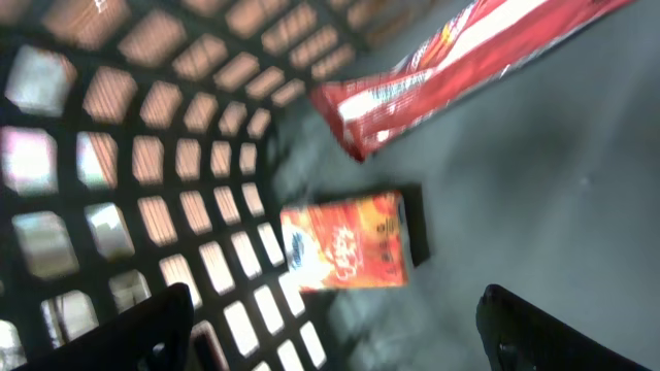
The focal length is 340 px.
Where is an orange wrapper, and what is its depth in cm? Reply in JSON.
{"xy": [344, 236], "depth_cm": 18.8}
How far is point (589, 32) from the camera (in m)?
0.16
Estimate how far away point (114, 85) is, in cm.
14.0
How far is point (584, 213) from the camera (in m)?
0.17
